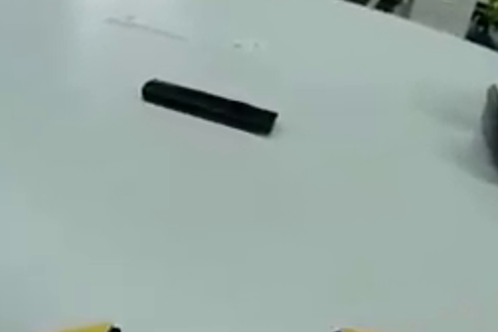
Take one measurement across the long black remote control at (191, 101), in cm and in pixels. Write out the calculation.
Actual size ≈ 15.2 cm
Endpoints: (143, 88), (274, 125)
Apparent size = √((274 - 143)² + (125 - 88)²) = 136 px
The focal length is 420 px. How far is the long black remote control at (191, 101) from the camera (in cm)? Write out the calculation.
Depth = focal length · actual size / apparent size = 420 · 15.2 / 136 = 46.9 cm
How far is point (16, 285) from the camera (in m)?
0.232
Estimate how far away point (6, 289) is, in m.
0.228
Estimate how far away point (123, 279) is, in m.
0.254
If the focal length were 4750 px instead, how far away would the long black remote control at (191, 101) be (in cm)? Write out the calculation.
Depth = focal length · actual size / apparent size = 4750 · 15.2 / 136 = 530.9 cm
